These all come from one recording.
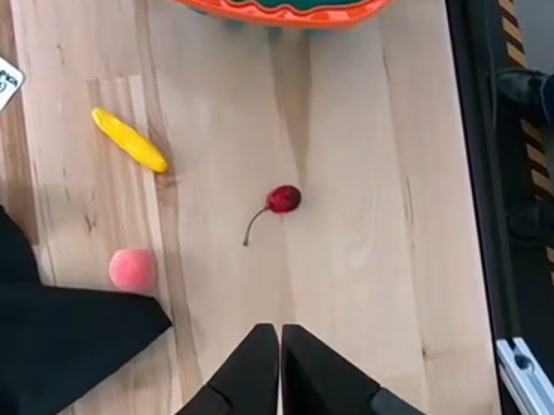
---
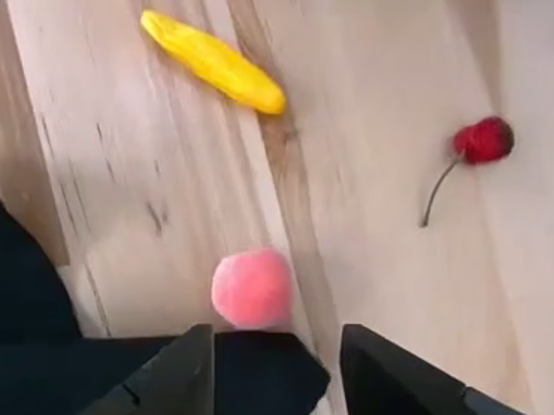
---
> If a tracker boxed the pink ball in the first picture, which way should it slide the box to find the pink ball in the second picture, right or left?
right
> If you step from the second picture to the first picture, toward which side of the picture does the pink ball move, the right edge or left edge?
left edge
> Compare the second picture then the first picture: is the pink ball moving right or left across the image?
left
